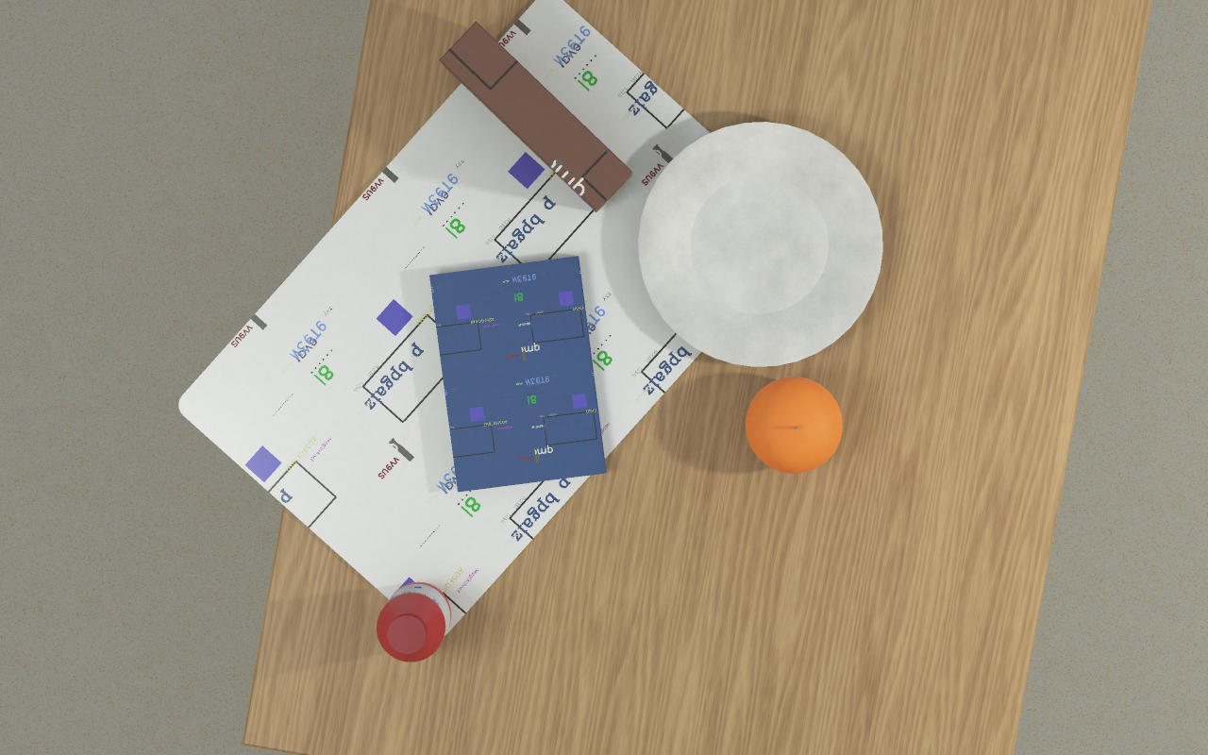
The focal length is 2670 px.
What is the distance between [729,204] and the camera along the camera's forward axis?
2.178 m

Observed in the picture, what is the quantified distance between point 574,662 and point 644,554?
10.6 cm

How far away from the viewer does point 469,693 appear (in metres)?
2.201

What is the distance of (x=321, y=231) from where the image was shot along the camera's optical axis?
2.825 m

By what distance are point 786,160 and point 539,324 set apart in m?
0.241

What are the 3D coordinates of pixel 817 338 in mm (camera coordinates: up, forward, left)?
(32, 2167, -174)

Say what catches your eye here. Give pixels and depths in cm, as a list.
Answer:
- box (536, 116): 208.8 cm
- bottle (413, 622): 207.1 cm

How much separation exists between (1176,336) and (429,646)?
107.0 centimetres

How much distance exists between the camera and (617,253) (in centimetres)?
218.4

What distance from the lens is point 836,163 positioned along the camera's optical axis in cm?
216.2

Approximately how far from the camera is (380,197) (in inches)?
85.94

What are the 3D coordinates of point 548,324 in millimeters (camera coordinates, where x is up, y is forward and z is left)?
(43, 2171, 45)

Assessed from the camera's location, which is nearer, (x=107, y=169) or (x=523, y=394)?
(x=523, y=394)

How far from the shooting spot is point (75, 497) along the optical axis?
283.7 cm

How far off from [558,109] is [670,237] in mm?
156

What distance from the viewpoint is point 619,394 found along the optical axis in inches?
86.14
